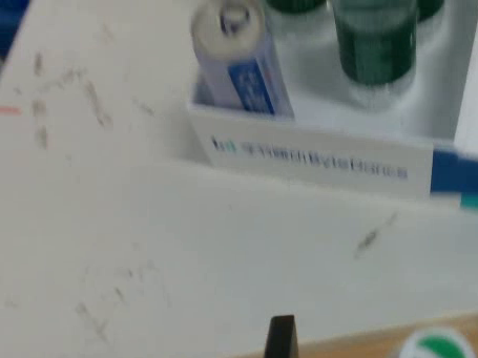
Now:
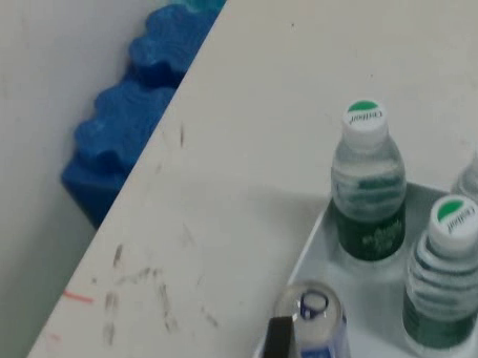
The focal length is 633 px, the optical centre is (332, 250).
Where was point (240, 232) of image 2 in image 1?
[163, 23]
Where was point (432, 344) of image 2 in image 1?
[373, 80]
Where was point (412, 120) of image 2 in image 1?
out of view
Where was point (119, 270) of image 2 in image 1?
[41, 77]
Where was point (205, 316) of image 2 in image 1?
[138, 106]
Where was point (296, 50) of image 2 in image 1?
out of view
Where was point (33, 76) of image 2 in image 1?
out of view
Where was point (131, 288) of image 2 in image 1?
[57, 92]
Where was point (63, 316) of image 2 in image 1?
out of view
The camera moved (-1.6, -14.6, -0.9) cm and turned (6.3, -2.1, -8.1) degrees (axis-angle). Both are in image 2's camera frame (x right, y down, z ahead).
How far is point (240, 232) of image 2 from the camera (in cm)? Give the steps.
Same point in image 1: (163, 23)
Lens distortion: small
With the camera's turn undone = (163, 23) rotated by (-6.3, 2.1, 8.1) degrees = (220, 81)
Disparity in y = 81 - 232 = -151 px
Pixels from centre = 81 - 250 = -169 px
Depth = (focal length * move down - pixels from centre * move ahead) / disparity = (633 * (-14.6) - (-169) * (-0.9)) / (-151) = (-9241.8 - 152.1) / (-151) = -9393.9 / (-151) = 62.2 cm
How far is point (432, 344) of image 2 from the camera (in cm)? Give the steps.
Same point in image 1: (373, 80)
Lens distortion: small
With the camera's turn undone = (373, 80) rotated by (-6.3, 2.1, 8.1) degrees = (413, 161)
Disparity in y = 161 - 344 = -183 px
Pixels from centre = 161 - 250 = -89 px
Depth = (focal length * move down - pixels from centre * move ahead) / disparity = (633 * (-14.6) - (-89) * (-0.9)) / (-183) = (-9241.8 - 80.1) / (-183) = -9321.9 / (-183) = 50.9 cm
